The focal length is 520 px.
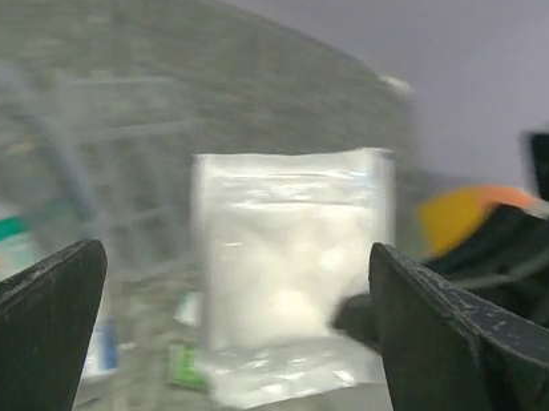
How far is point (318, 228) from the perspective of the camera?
0.225 meters

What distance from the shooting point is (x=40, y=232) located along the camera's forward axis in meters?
0.449

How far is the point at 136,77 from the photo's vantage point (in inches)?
22.79

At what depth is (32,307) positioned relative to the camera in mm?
105

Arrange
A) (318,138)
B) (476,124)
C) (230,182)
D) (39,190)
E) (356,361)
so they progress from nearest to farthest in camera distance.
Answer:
1. (230,182)
2. (356,361)
3. (39,190)
4. (318,138)
5. (476,124)

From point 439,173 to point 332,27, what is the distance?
13.57 inches

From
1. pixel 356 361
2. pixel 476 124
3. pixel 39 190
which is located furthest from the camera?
pixel 476 124

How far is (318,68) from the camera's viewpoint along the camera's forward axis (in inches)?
33.28

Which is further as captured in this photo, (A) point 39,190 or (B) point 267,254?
(A) point 39,190

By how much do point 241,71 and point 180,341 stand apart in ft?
1.242

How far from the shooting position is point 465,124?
0.958m

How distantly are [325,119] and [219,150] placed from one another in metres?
0.238

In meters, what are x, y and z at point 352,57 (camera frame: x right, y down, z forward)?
(0.140, -0.265, 0.930)

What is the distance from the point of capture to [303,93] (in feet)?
2.598

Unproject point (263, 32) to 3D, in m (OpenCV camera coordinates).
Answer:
(-0.016, -0.260, 0.775)

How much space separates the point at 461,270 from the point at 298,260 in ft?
0.297

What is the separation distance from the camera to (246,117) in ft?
2.243

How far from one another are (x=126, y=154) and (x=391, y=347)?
1.493 feet

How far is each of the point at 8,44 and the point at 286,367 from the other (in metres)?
0.430

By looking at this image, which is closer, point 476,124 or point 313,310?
point 313,310

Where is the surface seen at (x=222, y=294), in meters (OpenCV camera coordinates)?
(-0.021, 0.036, 0.212)

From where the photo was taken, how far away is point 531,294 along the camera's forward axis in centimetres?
24.3

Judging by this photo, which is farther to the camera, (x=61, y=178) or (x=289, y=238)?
(x=61, y=178)
